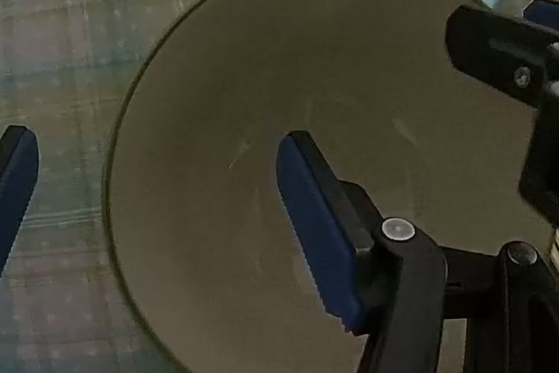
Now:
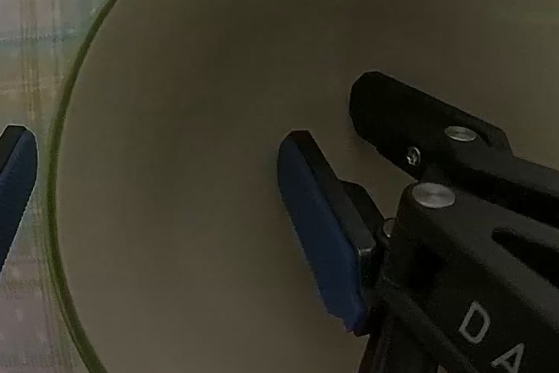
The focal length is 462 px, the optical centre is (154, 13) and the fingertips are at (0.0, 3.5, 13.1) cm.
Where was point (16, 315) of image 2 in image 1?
[66, 299]
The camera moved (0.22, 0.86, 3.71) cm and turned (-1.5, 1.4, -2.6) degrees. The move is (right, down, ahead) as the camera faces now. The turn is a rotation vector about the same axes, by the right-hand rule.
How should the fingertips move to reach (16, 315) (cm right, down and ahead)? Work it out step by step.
In image 1: (66, 299)
Lens distortion: too large to triangulate
Depth: about 13.4 cm
Right of the camera: about -4.9 cm
Down from the camera: about 10.8 cm
Offset = (right, down, depth) - fingertips = (-4.9, 10.8, 13.4) - (0.0, 3.5, 13.1) = (-4.9, 7.3, 0.3) cm
Between the fingers? no
